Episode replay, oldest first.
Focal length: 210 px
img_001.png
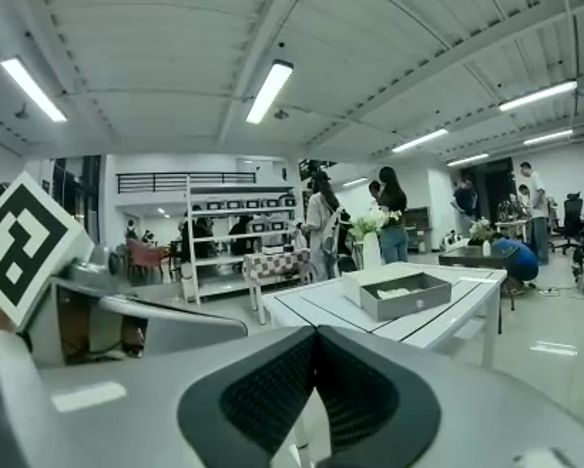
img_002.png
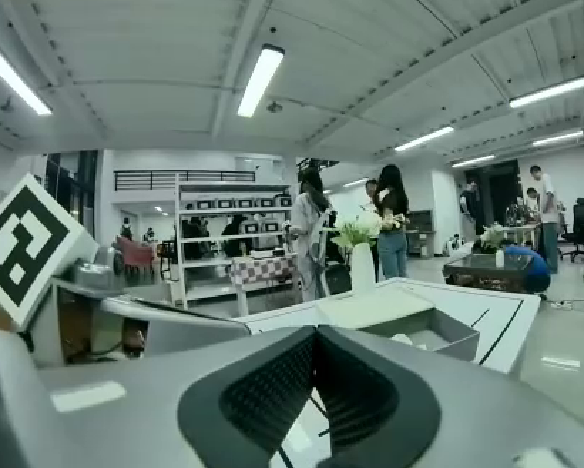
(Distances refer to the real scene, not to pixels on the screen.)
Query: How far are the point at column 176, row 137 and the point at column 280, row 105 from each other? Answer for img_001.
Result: I'd say 2.04 metres.
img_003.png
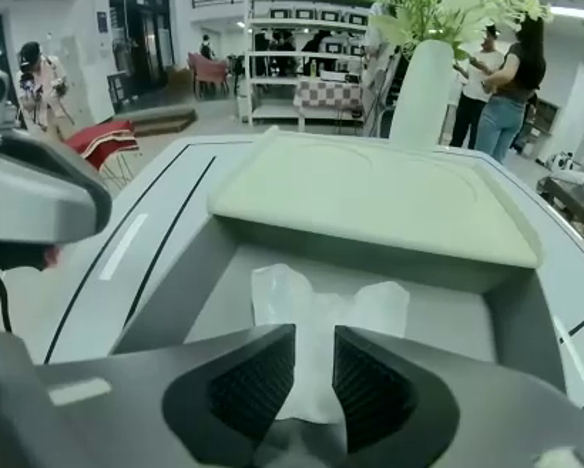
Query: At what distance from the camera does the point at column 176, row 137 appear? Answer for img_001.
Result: 3.47 metres, roughly.
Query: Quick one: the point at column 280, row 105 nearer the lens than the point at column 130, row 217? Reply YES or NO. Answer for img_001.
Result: YES
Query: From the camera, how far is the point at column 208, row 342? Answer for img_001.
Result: It's about 0.14 metres away.
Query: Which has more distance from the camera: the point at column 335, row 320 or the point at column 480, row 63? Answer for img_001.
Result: The point at column 480, row 63 lies farther out.
